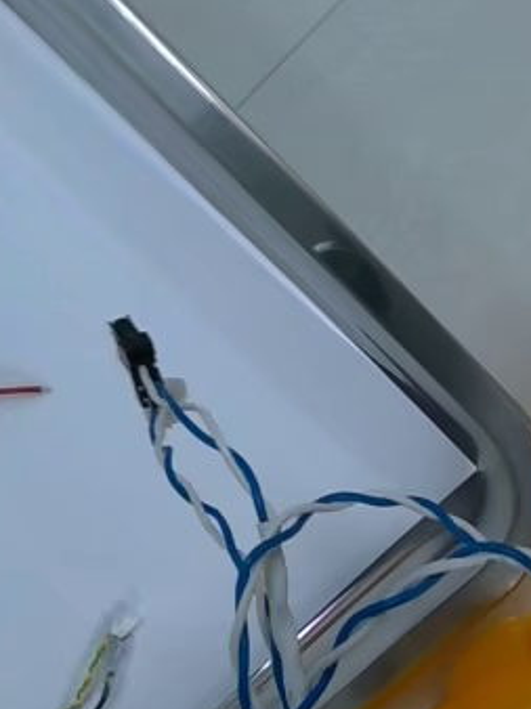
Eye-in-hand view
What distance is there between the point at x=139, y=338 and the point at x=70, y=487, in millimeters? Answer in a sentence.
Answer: Measured point to point, the point at x=139, y=338 and the point at x=70, y=487 are 53 mm apart.
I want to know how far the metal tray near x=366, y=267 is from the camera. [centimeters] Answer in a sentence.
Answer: The metal tray near x=366, y=267 sits 22.0 cm from the camera.
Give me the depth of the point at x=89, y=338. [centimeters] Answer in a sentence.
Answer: The distance from the camera to the point at x=89, y=338 is 25.9 cm.
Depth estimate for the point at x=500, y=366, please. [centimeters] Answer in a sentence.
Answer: From the viewpoint of this photo, the point at x=500, y=366 is 25.3 cm away.
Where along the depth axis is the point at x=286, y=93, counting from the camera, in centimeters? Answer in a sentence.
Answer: From the lens, the point at x=286, y=93 is about 24.9 cm away.
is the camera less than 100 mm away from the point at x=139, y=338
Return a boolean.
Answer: false
